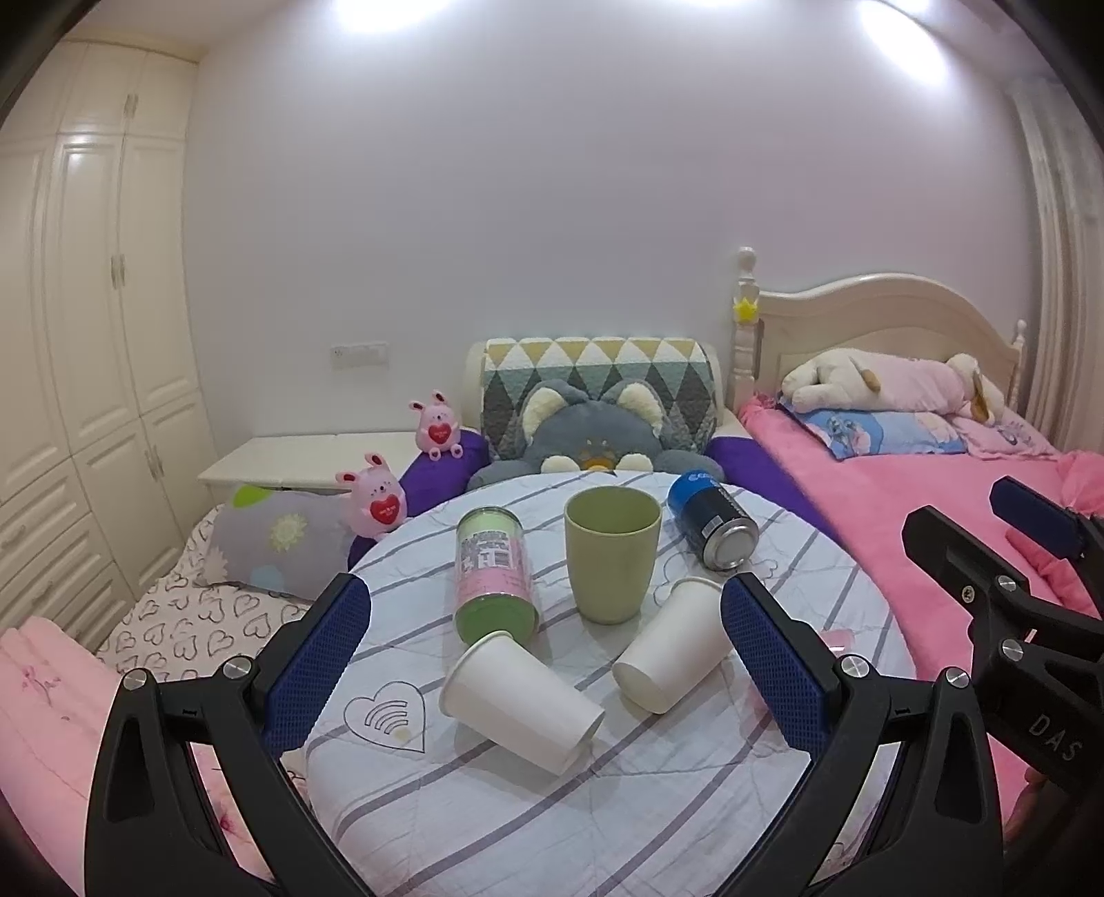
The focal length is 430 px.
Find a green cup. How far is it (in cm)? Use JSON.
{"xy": [619, 571], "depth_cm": 31.5}
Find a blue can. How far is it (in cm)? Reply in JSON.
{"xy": [722, 534], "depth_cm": 37.7}
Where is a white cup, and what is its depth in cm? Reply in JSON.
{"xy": [496, 689], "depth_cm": 22.2}
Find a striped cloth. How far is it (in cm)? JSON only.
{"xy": [668, 798], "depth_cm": 18.9}
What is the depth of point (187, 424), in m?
1.431
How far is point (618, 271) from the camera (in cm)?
119.7
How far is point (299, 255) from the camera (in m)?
1.233
